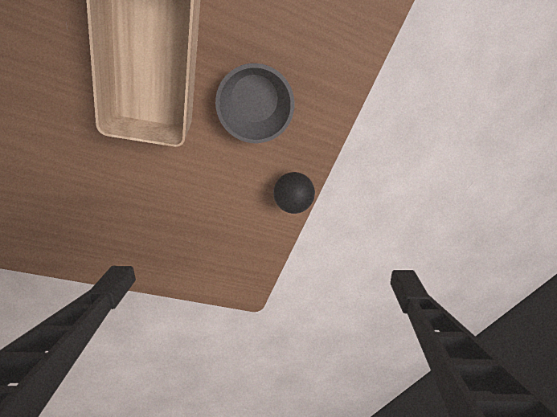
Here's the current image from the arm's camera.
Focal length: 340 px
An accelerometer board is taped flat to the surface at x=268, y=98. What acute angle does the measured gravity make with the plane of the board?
90°
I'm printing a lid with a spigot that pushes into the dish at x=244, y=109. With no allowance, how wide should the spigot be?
6.1 cm
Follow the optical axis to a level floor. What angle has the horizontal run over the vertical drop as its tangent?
32°
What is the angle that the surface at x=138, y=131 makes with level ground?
90°
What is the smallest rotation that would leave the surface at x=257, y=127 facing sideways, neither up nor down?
31°
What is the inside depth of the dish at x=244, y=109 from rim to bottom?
2.2 cm
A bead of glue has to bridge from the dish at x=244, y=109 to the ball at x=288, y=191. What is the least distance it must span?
4.1 cm
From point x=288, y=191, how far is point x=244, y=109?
8.6 cm
